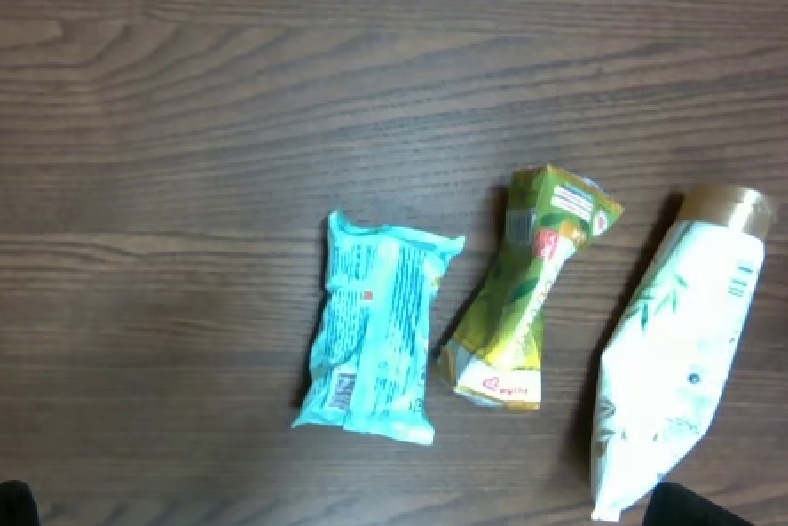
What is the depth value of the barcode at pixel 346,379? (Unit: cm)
about 33 cm
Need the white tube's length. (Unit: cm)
about 20 cm
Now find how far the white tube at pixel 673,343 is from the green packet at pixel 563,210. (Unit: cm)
about 11 cm
